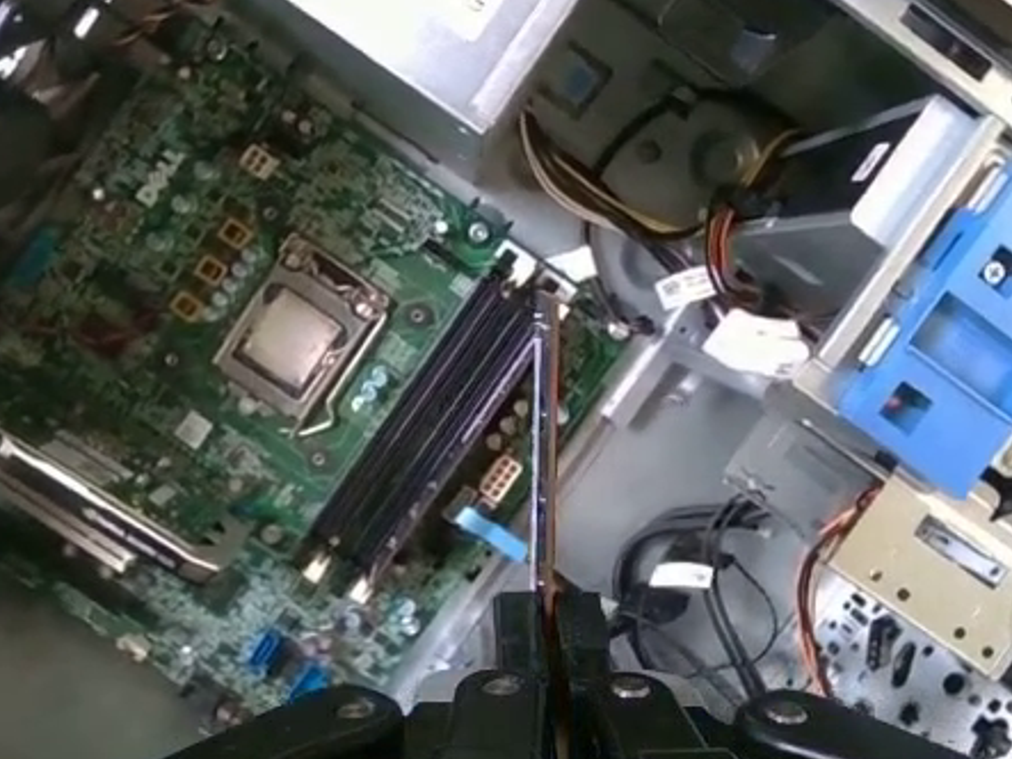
Q: Does the processor socket have a width above 2 centimetres?
A) No
B) Yes
A: B)
Q: Relative to the processor socket at 307,328, where is the green main board at 222,163 along the camera's left/right, up/down and forward/back axes?
A) right 3 centimetres; up 7 centimetres; back 0 centimetres
B) left 3 centimetres; up 7 centimetres; back 0 centimetres
C) left 3 centimetres; down 7 centimetres; back 0 centimetres
D) right 3 centimetres; down 7 centimetres; back 0 centimetres
A: B)
